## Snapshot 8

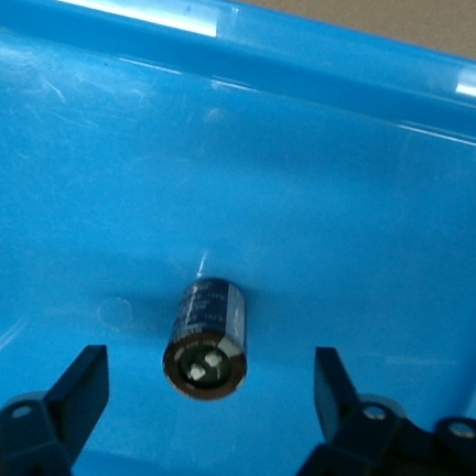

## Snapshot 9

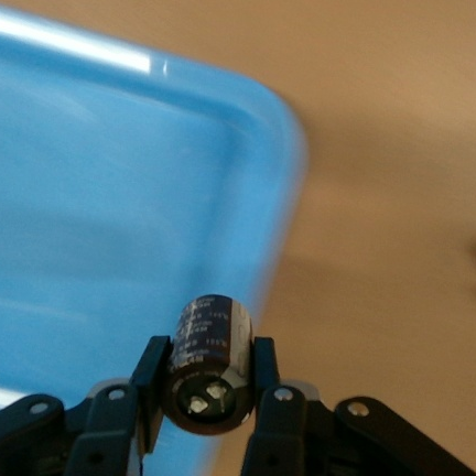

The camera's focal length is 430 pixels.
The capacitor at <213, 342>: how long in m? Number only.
0.050

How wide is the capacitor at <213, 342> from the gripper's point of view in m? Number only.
0.027

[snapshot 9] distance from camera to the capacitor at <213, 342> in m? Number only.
0.142

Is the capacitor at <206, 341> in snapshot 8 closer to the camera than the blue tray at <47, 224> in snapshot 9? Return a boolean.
true

